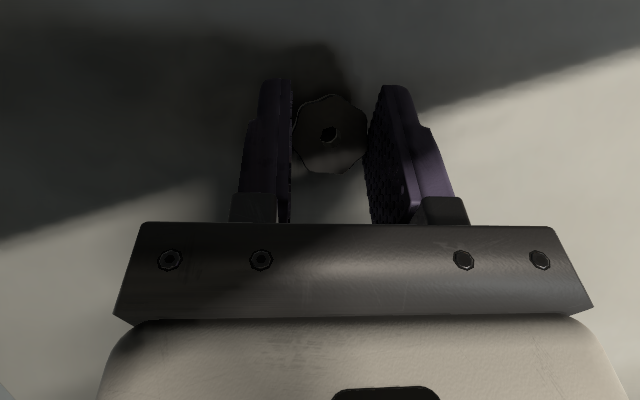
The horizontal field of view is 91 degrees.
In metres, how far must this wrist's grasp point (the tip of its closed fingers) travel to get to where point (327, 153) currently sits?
0.013

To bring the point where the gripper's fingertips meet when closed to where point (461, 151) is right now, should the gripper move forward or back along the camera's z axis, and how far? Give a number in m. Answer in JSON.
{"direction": "forward", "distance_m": 0.024}

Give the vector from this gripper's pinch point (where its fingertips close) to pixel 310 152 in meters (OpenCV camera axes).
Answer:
(-0.008, 0.013, 0.000)

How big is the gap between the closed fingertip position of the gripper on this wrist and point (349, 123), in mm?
8

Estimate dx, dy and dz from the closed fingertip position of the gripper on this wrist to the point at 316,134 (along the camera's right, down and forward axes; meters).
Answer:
(-0.006, 0.006, -0.002)

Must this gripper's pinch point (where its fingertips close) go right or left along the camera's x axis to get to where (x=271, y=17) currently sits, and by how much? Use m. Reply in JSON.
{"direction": "left", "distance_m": 0.024}

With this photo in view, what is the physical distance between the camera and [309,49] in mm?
131

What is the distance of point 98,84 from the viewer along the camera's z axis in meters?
0.128

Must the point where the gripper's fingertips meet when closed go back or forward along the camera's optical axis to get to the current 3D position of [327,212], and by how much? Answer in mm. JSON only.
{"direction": "forward", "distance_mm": 29}

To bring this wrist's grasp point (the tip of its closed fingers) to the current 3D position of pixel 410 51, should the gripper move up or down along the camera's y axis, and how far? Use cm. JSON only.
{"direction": "up", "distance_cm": 3.2}

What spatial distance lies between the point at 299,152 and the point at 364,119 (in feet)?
0.095

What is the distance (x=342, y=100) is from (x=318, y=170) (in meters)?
0.029

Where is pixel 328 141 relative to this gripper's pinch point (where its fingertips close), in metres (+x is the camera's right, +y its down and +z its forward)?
(0.000, 0.005, 0.017)

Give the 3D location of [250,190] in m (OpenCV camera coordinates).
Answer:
(-0.018, -0.002, 0.081)

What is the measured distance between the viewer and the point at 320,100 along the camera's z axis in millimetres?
121

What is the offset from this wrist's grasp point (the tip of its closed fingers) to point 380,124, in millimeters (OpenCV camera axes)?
(17, 5, -14)

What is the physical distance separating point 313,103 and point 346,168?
0.096 feet

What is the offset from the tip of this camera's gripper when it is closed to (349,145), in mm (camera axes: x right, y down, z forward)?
(8, 10, 0)

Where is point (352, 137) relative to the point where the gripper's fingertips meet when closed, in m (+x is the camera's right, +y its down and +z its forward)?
(0.009, 0.007, -0.001)

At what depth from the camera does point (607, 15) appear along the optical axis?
0.137m
